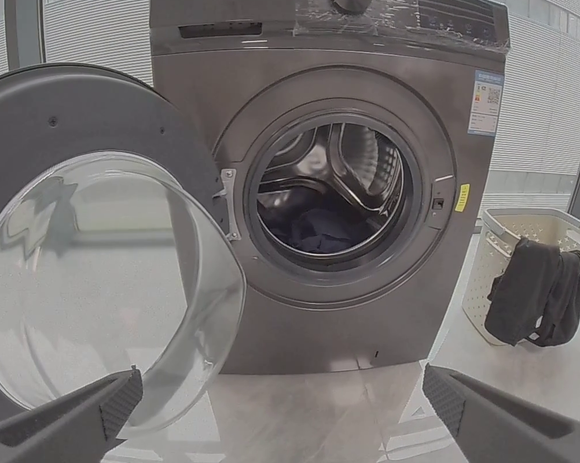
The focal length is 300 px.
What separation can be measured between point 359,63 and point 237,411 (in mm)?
733

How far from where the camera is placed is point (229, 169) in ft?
1.55

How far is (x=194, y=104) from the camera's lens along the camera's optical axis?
1.366ft

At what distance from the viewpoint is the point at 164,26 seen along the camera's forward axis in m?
0.35

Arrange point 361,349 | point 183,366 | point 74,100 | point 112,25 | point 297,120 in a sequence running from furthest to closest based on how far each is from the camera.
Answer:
point 112,25, point 361,349, point 297,120, point 183,366, point 74,100

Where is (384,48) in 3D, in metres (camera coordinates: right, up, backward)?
(0.143, 0.270, -0.392)

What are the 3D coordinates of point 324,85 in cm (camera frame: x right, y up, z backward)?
(5.3, 22.1, -42.4)

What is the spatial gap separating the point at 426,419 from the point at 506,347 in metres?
0.39

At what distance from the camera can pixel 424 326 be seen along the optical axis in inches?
26.34

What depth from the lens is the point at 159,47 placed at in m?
0.37

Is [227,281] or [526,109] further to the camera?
[526,109]

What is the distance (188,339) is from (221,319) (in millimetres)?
64

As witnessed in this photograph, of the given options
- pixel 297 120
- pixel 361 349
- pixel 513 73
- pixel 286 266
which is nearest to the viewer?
pixel 297 120

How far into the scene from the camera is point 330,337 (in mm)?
655

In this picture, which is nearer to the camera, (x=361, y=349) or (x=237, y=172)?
(x=237, y=172)

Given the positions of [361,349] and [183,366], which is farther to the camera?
[361,349]

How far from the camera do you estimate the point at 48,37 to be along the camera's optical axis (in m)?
0.87

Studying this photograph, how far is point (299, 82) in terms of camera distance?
0.42 m

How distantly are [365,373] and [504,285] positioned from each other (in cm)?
41.9

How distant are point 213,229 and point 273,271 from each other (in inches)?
9.75

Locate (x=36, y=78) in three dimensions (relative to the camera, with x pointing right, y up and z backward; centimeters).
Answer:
(-19.9, 12.0, -17.3)

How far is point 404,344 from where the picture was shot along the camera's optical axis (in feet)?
2.27

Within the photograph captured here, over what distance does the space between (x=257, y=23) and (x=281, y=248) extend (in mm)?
409
